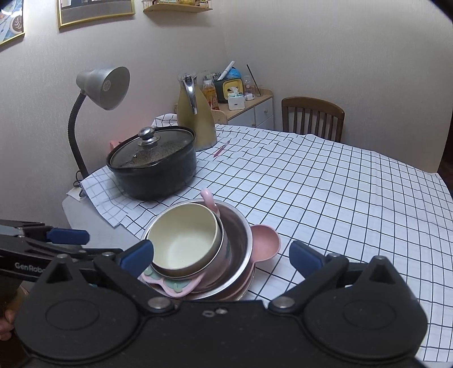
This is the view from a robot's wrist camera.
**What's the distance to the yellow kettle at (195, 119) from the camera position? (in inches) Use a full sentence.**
The range from the camera to the yellow kettle at (195, 119) is 27.7 inches.

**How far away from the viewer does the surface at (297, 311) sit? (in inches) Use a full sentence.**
The surface at (297, 311) is at a depth of 2.1 inches.

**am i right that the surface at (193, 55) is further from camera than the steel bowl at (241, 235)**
Yes.

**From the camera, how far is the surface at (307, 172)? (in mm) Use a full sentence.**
From the viewpoint of this photo, the surface at (307, 172) is 579 millimetres away.

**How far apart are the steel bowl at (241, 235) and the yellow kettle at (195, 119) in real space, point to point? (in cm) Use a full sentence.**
A string stretched from the steel bowl at (241, 235) to the yellow kettle at (195, 119) would measure 51.1 centimetres.

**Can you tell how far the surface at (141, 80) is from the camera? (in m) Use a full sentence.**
Seen from the camera, the surface at (141, 80) lies at a depth of 0.887 metres.

